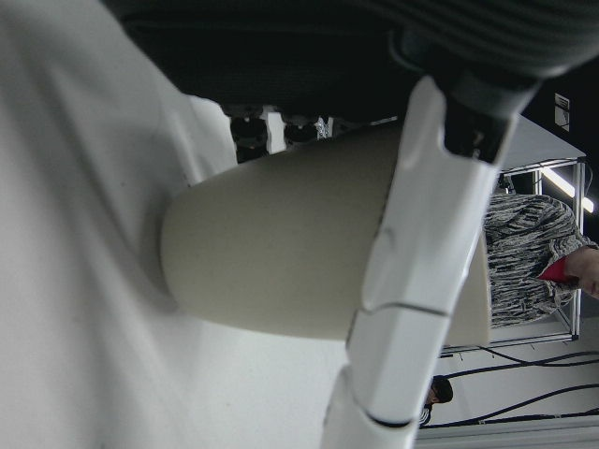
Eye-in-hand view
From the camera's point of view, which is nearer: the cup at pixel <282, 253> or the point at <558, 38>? the point at <558, 38>
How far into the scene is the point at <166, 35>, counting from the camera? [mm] 94 millimeters
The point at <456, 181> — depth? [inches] 3.1 inches
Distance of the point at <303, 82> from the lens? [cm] 10.4 centimeters
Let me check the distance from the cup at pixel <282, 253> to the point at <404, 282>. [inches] 1.9 inches
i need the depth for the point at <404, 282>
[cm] 8.6 centimeters
